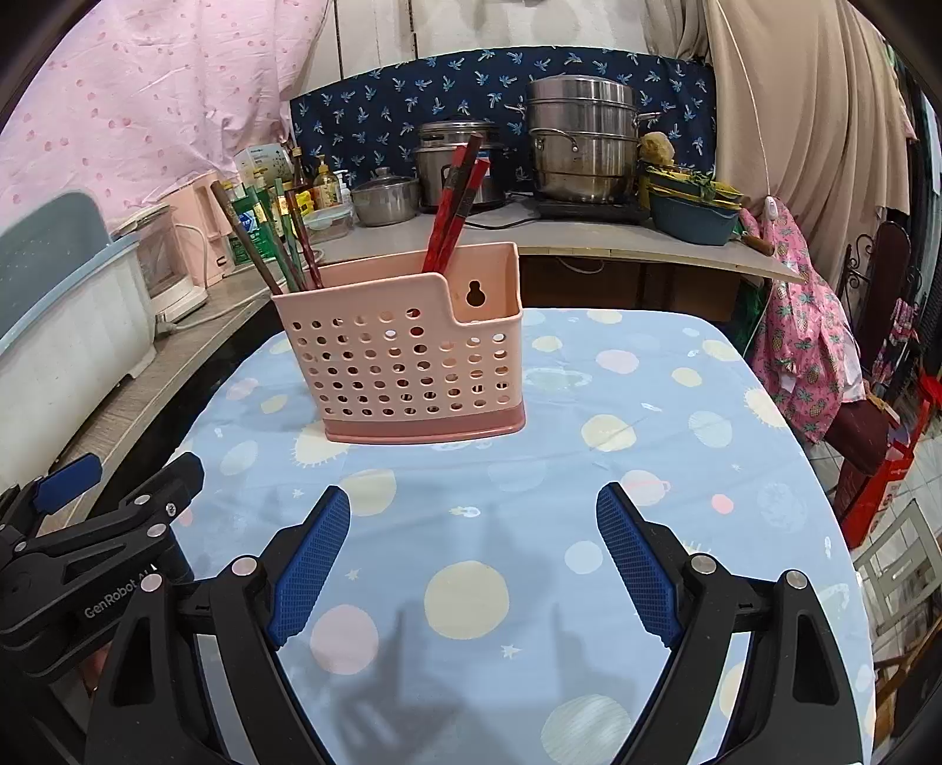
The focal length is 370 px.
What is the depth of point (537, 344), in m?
0.415
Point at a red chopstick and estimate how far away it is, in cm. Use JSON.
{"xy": [482, 166], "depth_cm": 18.3}
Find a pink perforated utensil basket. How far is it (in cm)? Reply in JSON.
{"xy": [404, 354], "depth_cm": 26.0}
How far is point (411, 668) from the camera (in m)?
0.166
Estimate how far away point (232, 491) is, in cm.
27.5
